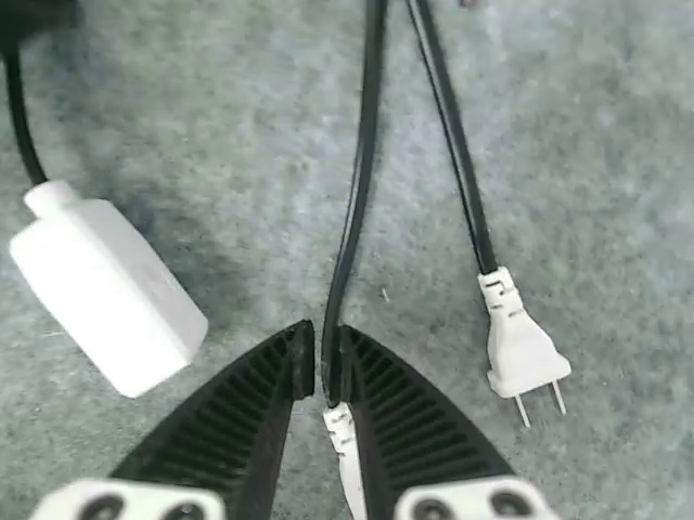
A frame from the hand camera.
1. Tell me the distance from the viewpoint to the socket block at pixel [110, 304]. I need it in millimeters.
Roughly 122 millimeters.
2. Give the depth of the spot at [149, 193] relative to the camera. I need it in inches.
Roughly 5.7 inches.
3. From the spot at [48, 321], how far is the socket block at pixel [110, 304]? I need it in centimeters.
Roughly 4.2 centimeters in a straight line.
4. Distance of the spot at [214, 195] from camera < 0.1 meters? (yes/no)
No.
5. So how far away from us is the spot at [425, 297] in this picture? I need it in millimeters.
159 millimeters from the camera.
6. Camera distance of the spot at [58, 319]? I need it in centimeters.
About 12.3 centimeters from the camera.
